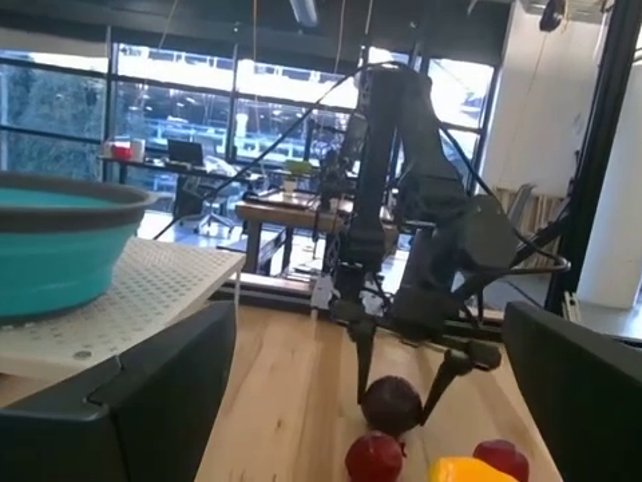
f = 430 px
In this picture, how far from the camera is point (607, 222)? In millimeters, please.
3657 mm.
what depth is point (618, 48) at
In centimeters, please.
64.1 cm.
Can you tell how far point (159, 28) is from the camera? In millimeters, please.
4333 mm.
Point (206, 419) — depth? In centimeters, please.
8.8 cm.
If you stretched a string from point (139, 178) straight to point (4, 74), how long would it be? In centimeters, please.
167.2 cm.
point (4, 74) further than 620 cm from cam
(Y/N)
N.
